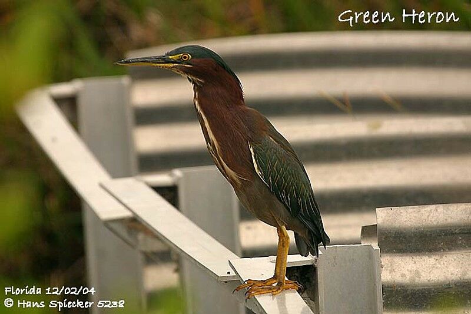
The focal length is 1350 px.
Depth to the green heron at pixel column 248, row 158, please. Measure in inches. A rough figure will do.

50 in.

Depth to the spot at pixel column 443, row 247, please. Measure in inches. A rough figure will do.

48 in.

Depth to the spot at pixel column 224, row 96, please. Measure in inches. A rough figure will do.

49 in.

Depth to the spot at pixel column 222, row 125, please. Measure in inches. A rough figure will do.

49 in.

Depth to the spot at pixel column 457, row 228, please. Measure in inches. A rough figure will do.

48 in.

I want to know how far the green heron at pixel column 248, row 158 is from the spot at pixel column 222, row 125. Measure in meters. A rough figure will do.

0.05 m.

